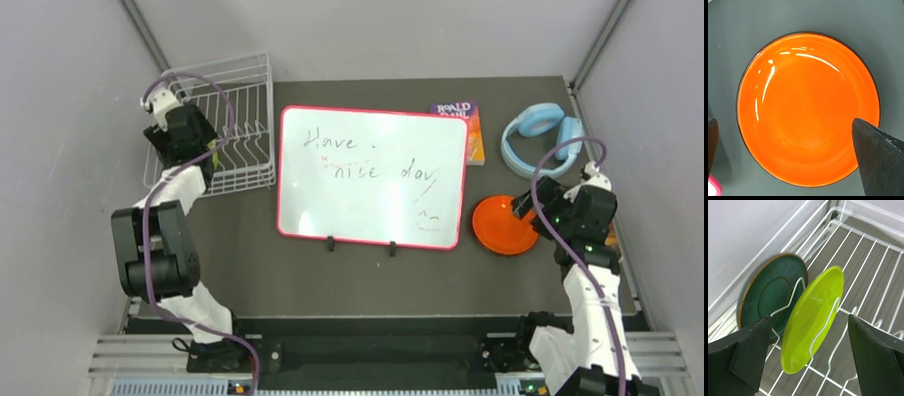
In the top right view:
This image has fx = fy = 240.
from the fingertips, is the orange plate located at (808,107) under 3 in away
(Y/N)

N.

